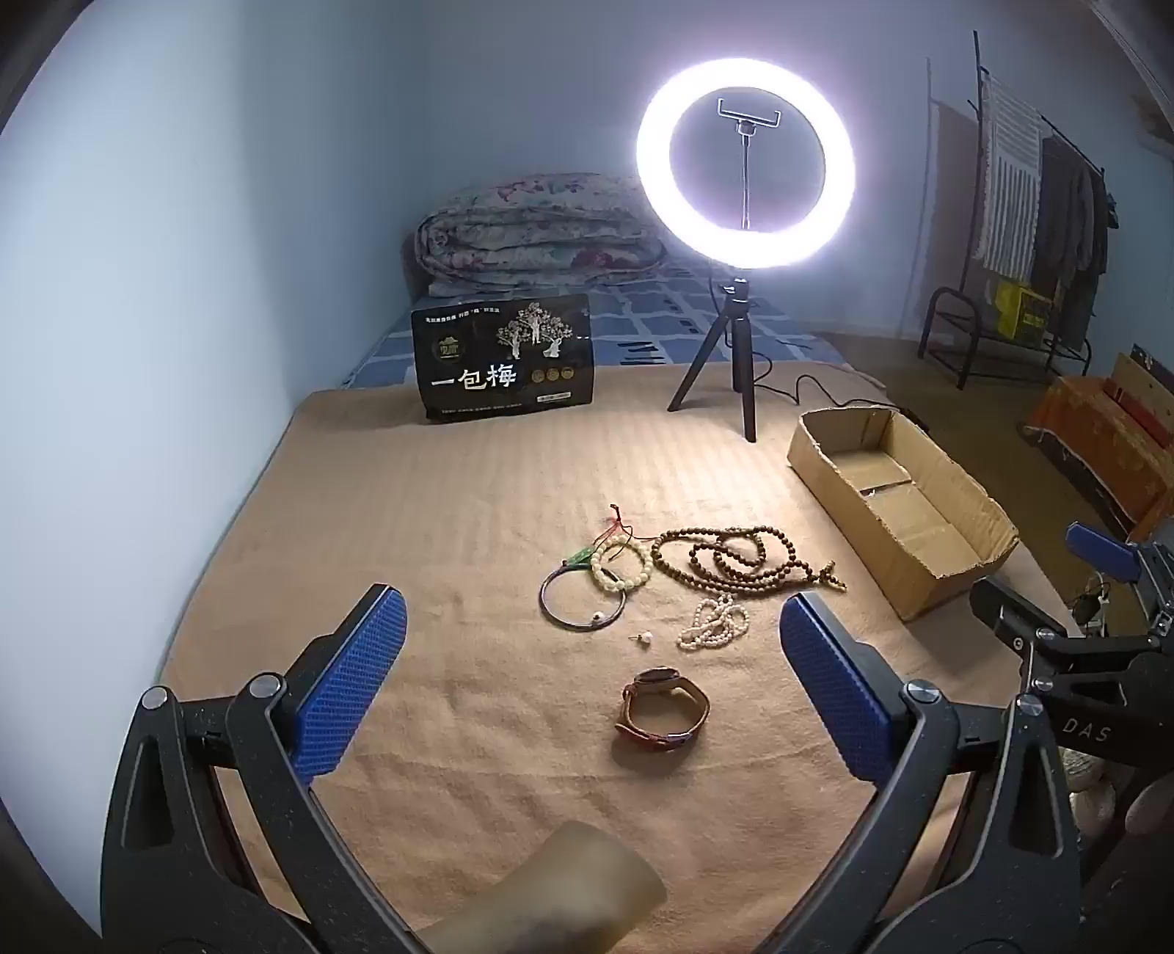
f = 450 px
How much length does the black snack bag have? 0.241 metres
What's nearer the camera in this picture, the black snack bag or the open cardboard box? the open cardboard box
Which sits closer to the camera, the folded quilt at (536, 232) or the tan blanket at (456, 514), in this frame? the tan blanket
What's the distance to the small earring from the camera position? 0.327 metres
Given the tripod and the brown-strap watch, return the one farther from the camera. the tripod
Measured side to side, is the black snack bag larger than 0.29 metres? no
